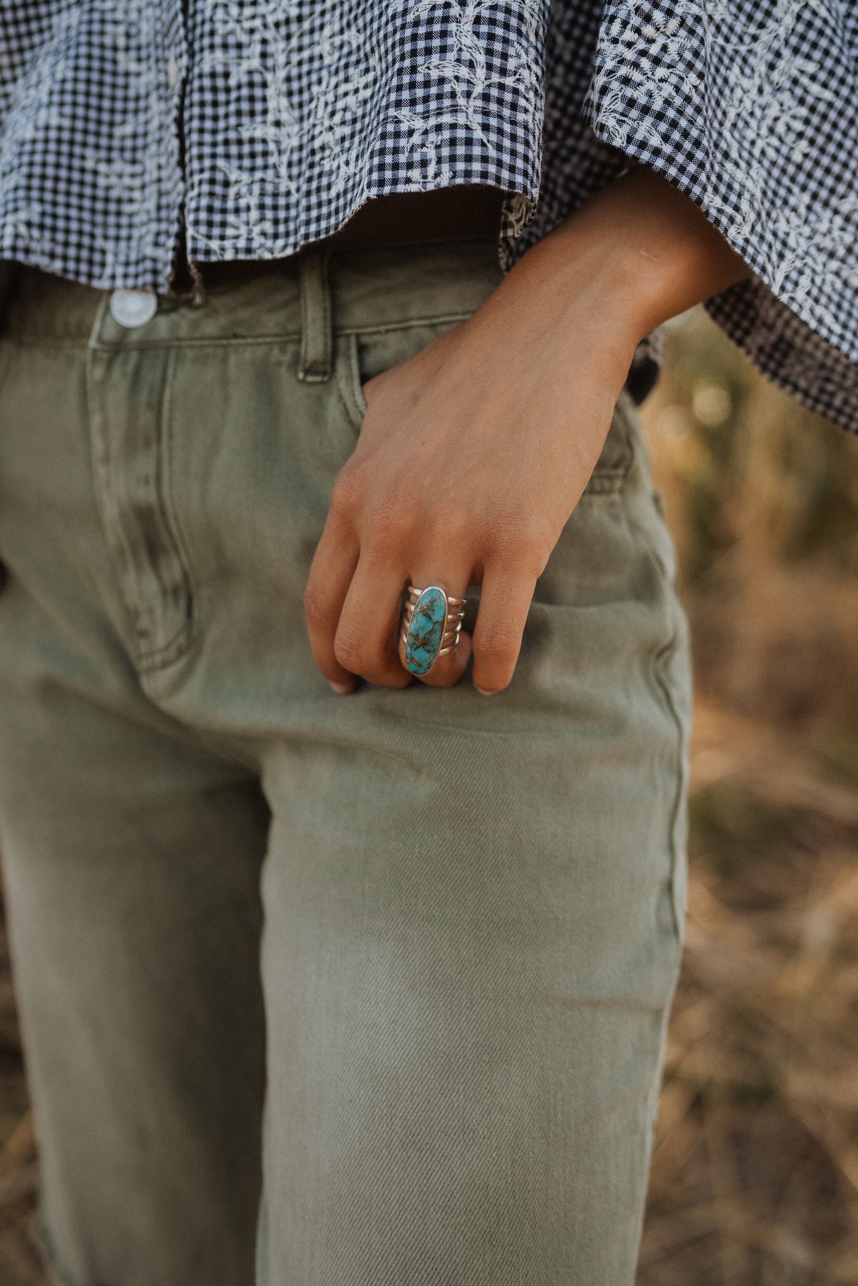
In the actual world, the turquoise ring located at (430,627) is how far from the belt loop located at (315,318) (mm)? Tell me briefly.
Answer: They're about 126 mm apart.
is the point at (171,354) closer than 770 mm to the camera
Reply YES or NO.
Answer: YES.
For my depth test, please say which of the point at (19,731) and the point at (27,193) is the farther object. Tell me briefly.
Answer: That would be the point at (19,731).
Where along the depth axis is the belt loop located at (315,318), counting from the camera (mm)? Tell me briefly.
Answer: It's 461 mm away.
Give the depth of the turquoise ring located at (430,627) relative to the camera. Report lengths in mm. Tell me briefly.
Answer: 421 mm, roughly.
